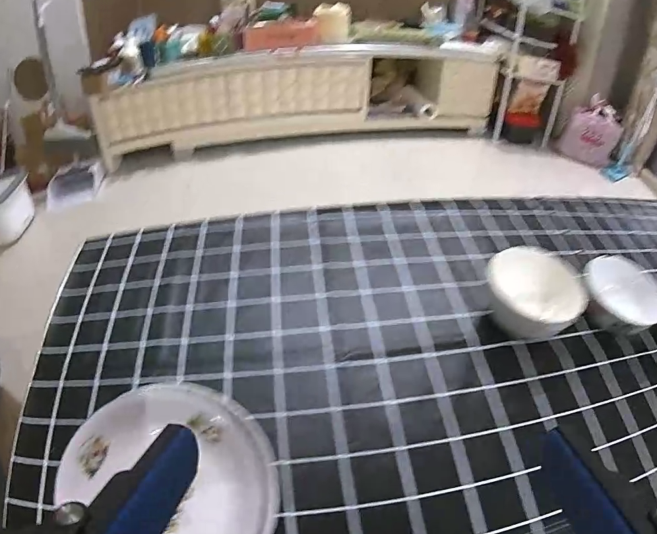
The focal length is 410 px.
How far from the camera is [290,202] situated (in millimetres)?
1365

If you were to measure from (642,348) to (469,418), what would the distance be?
27.2cm

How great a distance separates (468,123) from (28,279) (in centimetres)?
195.3

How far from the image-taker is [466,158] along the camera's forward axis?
1.623m

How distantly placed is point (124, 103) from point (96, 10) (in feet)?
2.011

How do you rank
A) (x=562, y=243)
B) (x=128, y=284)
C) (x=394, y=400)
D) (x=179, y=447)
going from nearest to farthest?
1. (x=179, y=447)
2. (x=394, y=400)
3. (x=128, y=284)
4. (x=562, y=243)

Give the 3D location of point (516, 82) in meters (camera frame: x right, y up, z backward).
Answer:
(0.828, 0.867, -1.561)

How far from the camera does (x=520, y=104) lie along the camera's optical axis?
64.48 inches

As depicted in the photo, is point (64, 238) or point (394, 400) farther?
point (64, 238)

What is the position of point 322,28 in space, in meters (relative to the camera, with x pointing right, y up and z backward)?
(-0.045, 0.949, -1.401)

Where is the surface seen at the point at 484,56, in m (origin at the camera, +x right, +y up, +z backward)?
(0.664, 0.960, -1.533)

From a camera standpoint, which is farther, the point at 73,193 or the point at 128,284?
the point at 73,193

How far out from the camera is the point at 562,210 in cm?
59.9

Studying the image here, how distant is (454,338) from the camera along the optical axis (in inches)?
16.32

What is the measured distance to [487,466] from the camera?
0.307 metres

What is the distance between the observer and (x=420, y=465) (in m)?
0.314

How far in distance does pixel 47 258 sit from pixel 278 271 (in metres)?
1.194

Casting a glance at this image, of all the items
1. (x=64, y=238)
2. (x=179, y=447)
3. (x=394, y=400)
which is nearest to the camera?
(x=179, y=447)

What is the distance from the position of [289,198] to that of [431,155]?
0.654m

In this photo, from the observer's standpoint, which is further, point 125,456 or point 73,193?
point 73,193

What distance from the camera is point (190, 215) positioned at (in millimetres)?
1328

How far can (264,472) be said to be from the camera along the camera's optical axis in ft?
0.888

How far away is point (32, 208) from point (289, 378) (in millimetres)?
1619
